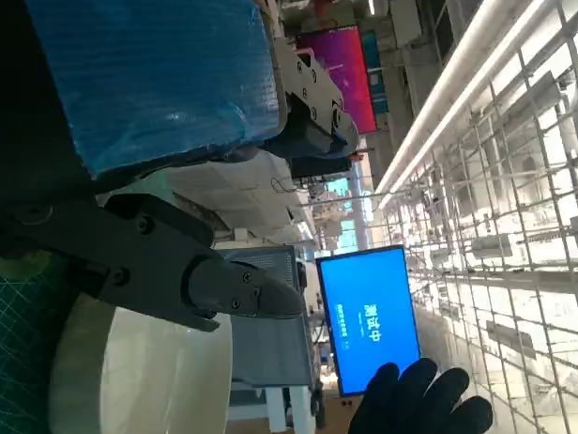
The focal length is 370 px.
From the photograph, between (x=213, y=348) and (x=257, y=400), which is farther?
(x=257, y=400)

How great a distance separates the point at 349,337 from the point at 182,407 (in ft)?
3.45

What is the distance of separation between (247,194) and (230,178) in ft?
1.24

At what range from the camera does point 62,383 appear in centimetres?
21.4

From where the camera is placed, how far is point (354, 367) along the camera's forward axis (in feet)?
4.39

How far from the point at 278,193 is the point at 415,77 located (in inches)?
138.49

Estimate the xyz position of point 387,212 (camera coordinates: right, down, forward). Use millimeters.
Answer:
(1553, -66, 5821)

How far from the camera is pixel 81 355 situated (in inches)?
8.56

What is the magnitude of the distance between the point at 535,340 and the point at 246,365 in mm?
3940

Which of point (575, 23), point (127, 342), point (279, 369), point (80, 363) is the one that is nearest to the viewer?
point (80, 363)

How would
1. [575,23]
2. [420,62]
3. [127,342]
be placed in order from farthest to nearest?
[420,62] > [575,23] > [127,342]

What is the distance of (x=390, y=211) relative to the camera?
587.3 centimetres

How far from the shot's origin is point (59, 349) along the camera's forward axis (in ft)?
0.74

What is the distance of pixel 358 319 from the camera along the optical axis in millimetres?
1352

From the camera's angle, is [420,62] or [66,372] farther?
[420,62]

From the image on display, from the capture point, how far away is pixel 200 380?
1.320 feet

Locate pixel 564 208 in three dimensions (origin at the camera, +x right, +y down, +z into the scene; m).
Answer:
(2.403, -0.078, 3.168)

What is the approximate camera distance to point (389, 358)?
4.382 feet

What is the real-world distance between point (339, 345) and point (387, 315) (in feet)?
0.69

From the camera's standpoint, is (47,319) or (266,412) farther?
(266,412)

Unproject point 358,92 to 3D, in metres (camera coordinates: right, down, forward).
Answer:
(0.423, -0.751, 2.225)

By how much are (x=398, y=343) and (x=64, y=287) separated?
128.4cm

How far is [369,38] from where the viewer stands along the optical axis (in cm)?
489.1
